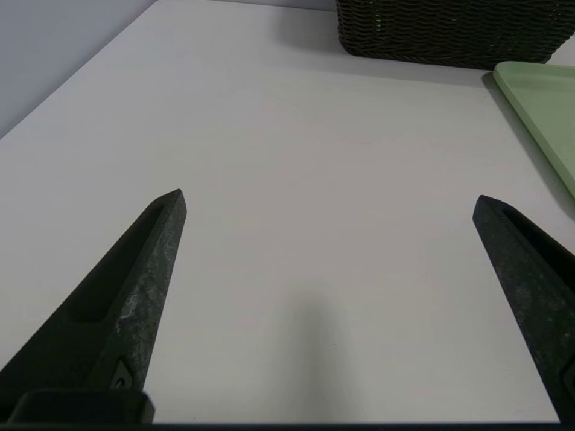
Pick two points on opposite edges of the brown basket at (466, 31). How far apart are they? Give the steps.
Physical size ≈ 24.0 cm
Edges: (339, 32), (573, 32)
Size in pixels = 573 − 339 = 234 px
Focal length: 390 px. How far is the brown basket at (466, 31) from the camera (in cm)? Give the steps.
Depth = focal length × physical size / size in pixels = 390 × 24.0 / 234 = 40.0 cm
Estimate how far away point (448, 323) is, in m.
0.202
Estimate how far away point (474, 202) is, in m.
0.267
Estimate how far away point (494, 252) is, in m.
0.111
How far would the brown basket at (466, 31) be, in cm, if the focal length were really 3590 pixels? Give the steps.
Depth = focal length × physical size / size in pixels = 3590 × 24.0 / 234 = 368.2 cm
